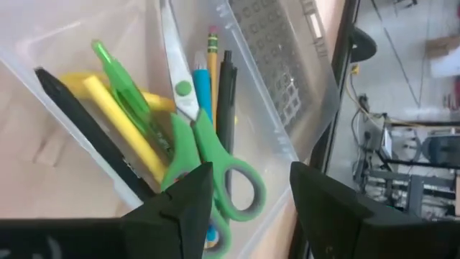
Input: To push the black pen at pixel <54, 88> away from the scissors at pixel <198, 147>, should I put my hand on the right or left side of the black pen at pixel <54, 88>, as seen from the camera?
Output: right
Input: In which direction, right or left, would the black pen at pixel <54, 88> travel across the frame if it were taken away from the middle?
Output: left
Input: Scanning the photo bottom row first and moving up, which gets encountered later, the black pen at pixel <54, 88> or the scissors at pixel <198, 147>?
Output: the black pen
